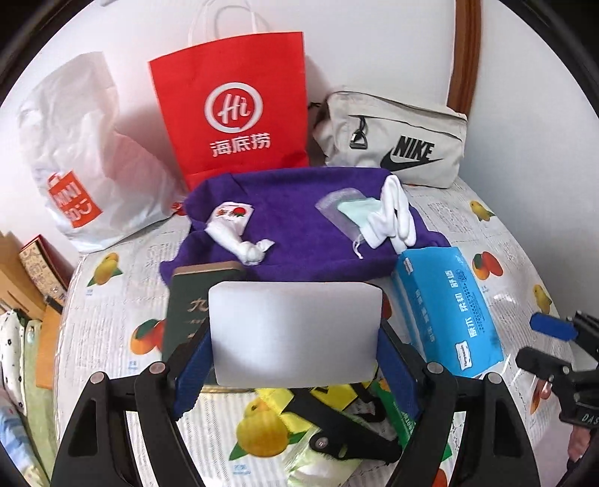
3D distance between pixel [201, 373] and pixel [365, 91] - 17.9 inches
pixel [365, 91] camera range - 12.6 inches
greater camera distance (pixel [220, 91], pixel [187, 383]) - pixel [220, 91]
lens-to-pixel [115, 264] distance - 11.8 inches
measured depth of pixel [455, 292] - 7.7 inches
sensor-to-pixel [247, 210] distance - 13.9 inches
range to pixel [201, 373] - 3.3 inches
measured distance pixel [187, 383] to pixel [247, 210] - 12.2 inches
